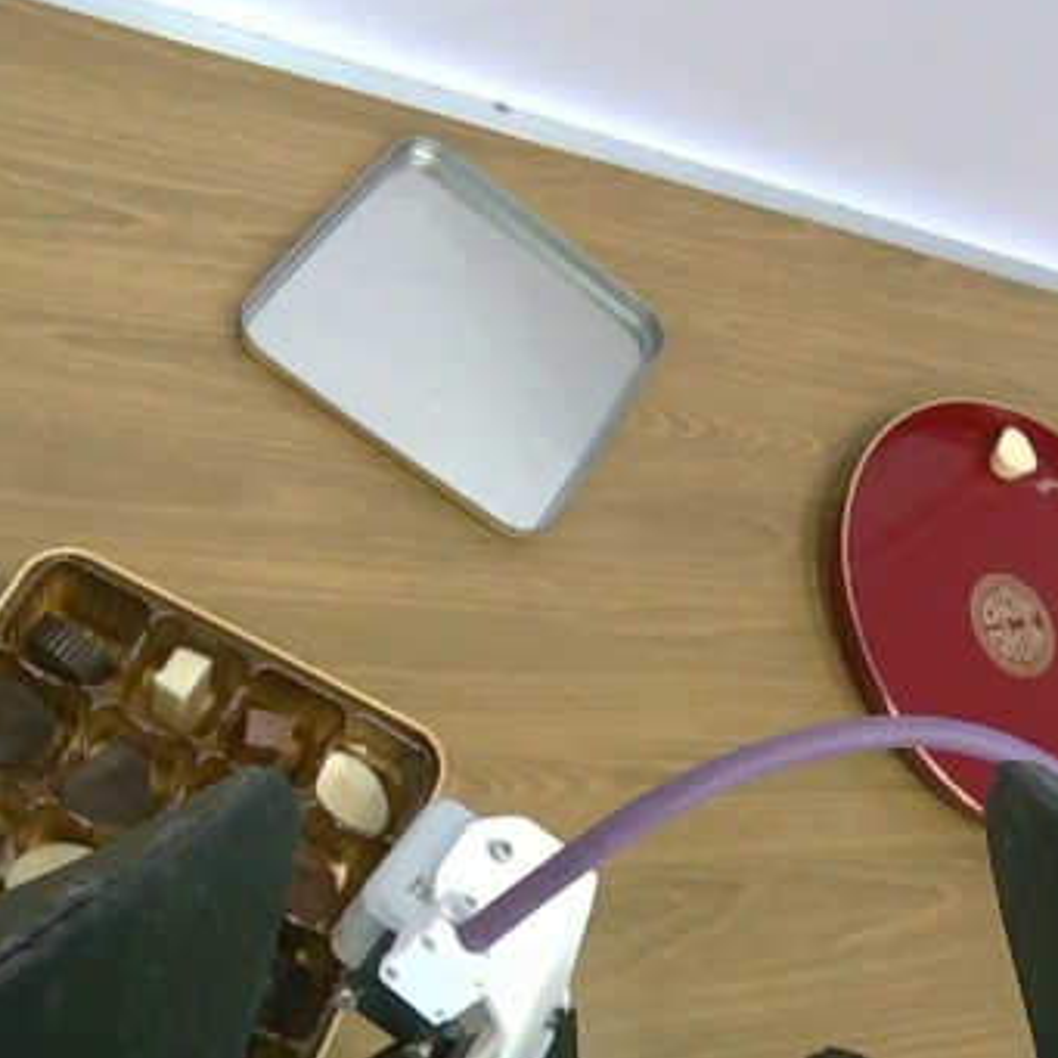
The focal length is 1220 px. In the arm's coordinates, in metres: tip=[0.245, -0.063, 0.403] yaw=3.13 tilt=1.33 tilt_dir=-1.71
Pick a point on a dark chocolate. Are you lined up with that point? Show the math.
Dark chocolate: pixel (63, 650)
Spot straight below the gripper: (364, 951)
Error right in the image ≈ -0.073 m
Error up in the image ≈ 0.144 m
Image right, in the arm's axes = (cos(yaw), sin(yaw)) = (cos(3.13), sin(3.13)) = (-1.000, 0.012)
Image up, in the arm's axes = (-sin(yaw), cos(yaw)) = (-0.012, -1.000)
Move = error right * image right + error up * image up = -0.073 * (-1.000, 0.012) + 0.144 * (-0.012, -1.000) = (0.071, -0.145) m
Target = tip + move = (0.245, -0.063) + (0.071, -0.145) = (0.316, -0.208) m
Length of the move = sqrt(0.071^2 + (-0.145)^2) = 0.161 m
Lined up (within 0.02 m)? 0.161 >= 0.02, so no
